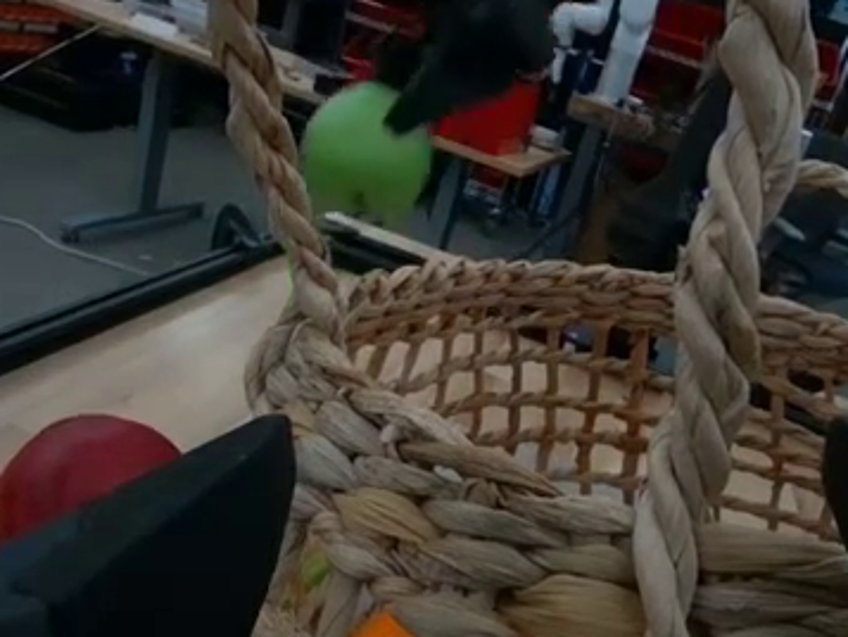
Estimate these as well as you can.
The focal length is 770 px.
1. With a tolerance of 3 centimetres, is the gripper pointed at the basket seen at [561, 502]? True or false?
true
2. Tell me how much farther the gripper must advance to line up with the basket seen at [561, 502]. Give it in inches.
0.5 inches
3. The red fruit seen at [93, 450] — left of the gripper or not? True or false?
true
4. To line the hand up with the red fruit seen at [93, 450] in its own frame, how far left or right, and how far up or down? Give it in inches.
left: 7.2 inches, then down: 4.1 inches
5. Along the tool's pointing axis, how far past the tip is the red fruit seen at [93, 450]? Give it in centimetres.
18.7 centimetres
